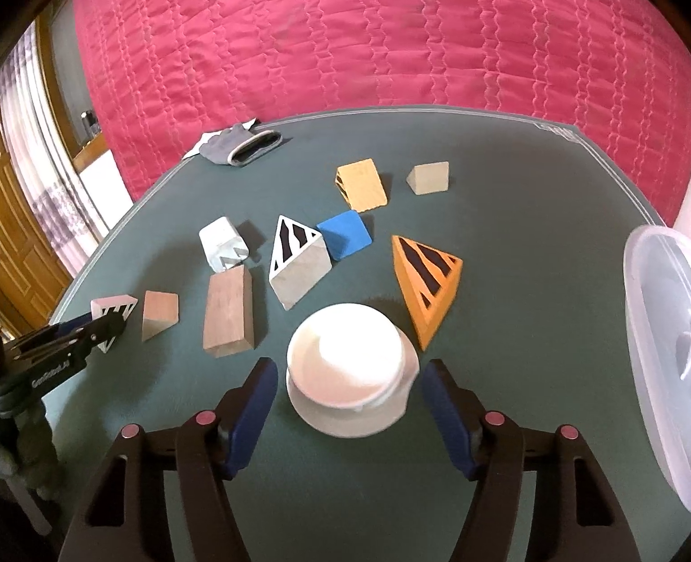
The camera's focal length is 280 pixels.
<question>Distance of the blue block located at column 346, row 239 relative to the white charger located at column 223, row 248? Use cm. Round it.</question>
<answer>9 cm</answer>
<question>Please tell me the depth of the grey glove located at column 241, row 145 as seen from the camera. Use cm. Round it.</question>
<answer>31 cm</answer>
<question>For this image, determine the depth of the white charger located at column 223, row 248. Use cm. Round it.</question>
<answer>19 cm</answer>
